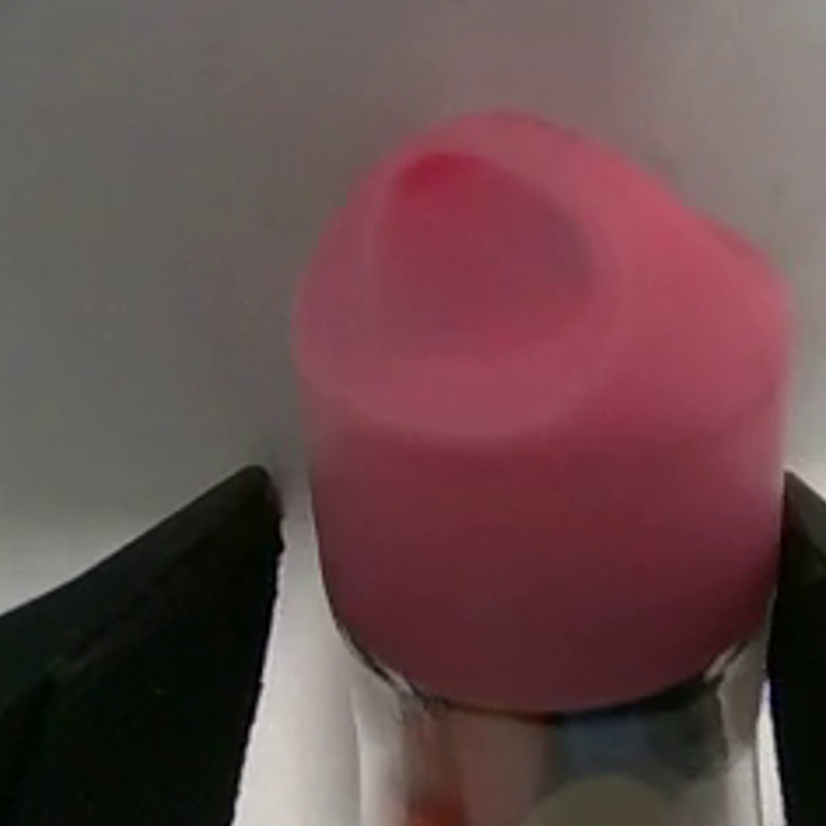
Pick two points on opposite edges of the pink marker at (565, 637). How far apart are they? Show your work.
True size ≈ 4.0 cm
Edges: (348, 637), (761, 637)
Size in pixels = 761 - 348 = 413 px
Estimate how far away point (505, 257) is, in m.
0.124
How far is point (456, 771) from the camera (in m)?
0.130
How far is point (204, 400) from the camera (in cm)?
14.3
